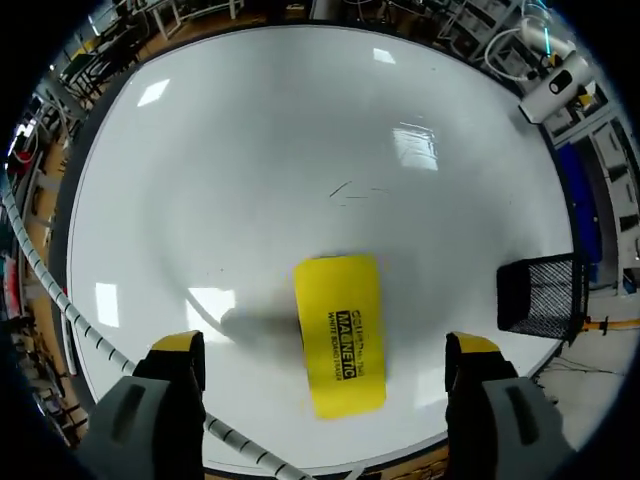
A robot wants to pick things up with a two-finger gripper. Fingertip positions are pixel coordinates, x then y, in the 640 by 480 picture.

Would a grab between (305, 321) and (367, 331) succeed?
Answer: No

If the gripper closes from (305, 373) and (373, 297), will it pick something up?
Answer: No

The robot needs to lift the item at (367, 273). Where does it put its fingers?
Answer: [[286, 342], [389, 328]]

